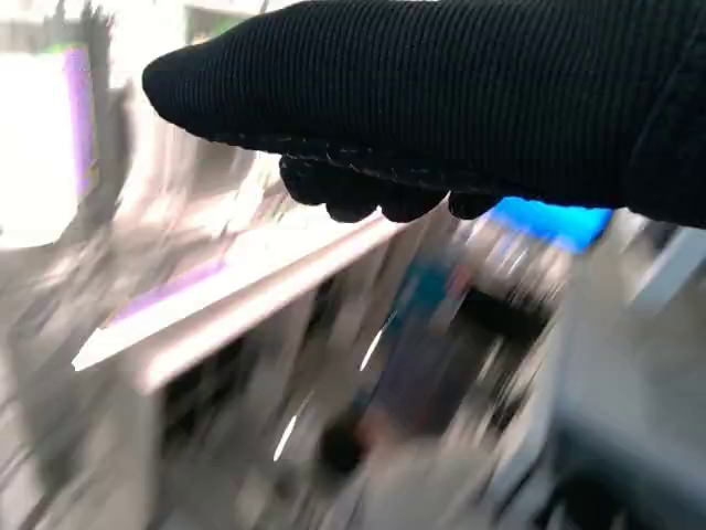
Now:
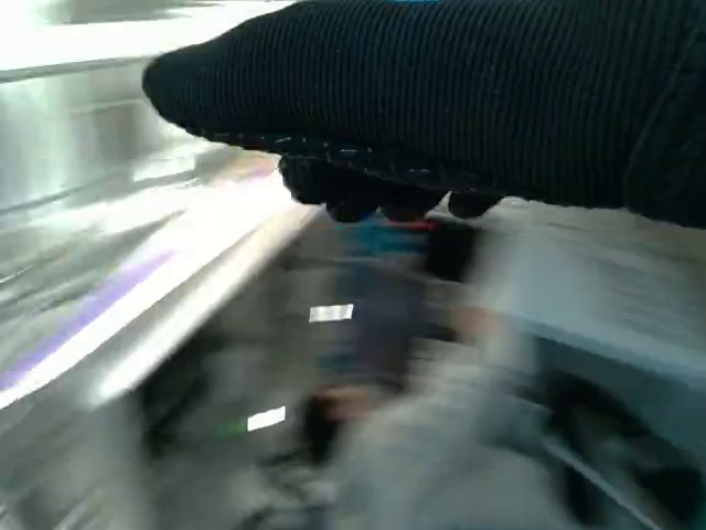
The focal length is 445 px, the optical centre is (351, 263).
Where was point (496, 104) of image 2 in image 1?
on the gripper
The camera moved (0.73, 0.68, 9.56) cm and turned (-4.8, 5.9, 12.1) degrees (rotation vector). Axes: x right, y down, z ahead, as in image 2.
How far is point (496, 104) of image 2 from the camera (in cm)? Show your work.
Match in image 1: it moves with the camera, so can't triangulate
Depth ~ 5.5 cm
